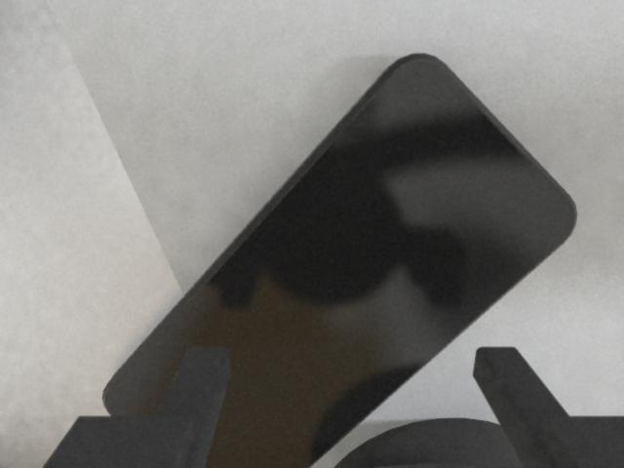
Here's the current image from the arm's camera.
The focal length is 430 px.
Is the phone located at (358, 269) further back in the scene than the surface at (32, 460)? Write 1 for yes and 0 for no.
0
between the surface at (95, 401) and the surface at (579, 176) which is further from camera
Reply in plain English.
The surface at (95, 401), it's more distant.
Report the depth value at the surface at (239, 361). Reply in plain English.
The camera is 5.0 in from the surface at (239, 361).
